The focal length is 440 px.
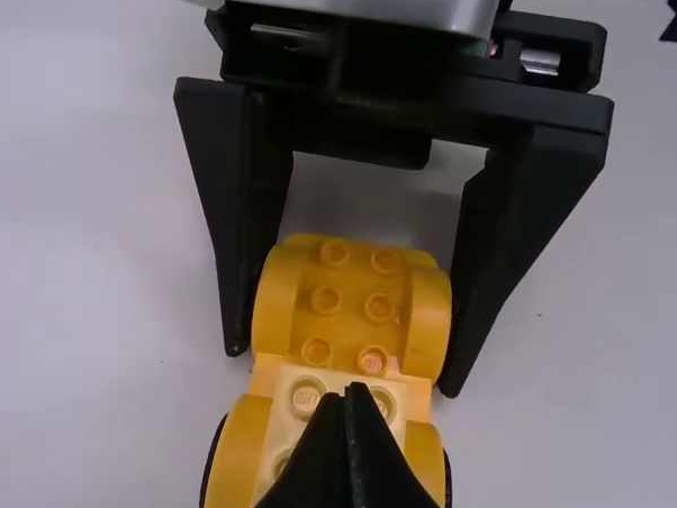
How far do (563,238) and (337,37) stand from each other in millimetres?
123

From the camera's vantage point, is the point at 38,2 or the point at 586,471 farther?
the point at 38,2

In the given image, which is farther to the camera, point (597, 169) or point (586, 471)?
point (586, 471)

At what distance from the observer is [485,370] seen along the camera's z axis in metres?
0.148

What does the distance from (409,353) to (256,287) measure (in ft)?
0.164

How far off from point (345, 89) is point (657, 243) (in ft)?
0.489

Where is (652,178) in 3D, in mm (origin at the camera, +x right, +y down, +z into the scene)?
(138, -33, 190)

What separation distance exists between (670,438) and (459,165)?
12.3 centimetres

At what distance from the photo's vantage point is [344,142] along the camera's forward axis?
0.470ft

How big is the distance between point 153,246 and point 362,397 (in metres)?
0.111

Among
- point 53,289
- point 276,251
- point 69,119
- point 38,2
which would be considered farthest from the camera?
point 38,2

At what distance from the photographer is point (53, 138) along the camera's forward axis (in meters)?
0.185

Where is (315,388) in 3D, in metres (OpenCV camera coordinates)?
(-0.006, 0.034, 0.112)

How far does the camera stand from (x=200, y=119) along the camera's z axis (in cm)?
10.8

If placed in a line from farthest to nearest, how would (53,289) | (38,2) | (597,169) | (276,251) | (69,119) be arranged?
(38,2) > (69,119) > (53,289) > (276,251) > (597,169)

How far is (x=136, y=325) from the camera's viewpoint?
0.150 m

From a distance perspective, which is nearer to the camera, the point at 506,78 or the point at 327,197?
the point at 506,78

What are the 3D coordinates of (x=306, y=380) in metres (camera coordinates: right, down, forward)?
(-0.008, 0.033, 0.115)

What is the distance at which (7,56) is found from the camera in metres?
0.206

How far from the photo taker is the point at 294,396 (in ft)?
0.362

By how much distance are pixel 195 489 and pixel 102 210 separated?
0.107 m

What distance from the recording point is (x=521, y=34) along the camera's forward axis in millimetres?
103

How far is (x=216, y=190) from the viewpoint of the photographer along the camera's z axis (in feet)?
0.381
